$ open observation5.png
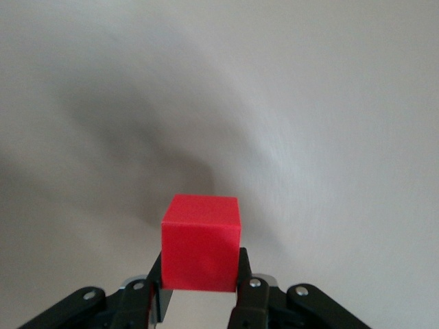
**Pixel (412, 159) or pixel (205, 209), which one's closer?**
Pixel (205, 209).

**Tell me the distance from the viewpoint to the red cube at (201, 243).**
11.8 centimetres.

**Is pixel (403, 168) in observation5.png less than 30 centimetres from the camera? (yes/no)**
Yes.

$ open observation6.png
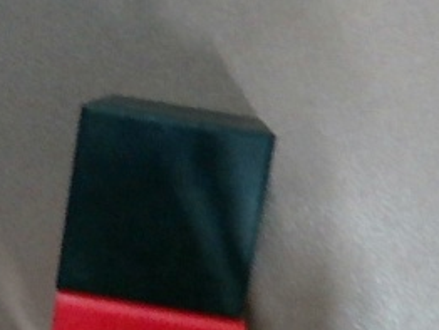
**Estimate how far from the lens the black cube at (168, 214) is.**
11.9 centimetres.

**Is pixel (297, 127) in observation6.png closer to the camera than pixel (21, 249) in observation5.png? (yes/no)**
Yes.

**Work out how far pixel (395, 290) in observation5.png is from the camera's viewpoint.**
21.0 centimetres.

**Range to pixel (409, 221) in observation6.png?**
15.0 centimetres.

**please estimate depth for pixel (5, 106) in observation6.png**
14.5 centimetres.

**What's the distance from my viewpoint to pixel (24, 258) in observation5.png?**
20.8 centimetres.

